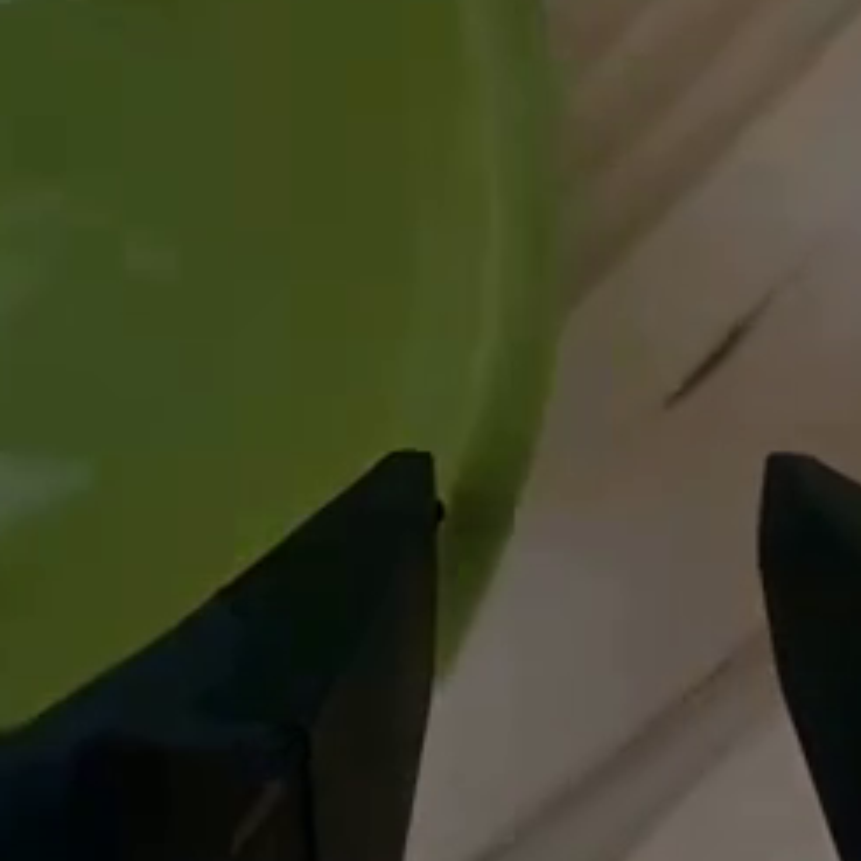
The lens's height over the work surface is 192 mm.
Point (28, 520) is 37 mm above the work surface.
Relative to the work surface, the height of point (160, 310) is 30 mm.
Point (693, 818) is 0 mm above the work surface.
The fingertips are 82 mm off the work surface.
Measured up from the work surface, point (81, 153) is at 30 mm.
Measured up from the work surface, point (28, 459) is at 35 mm.
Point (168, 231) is 30 mm above the work surface.
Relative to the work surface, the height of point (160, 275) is 30 mm.
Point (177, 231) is 30 mm above the work surface.
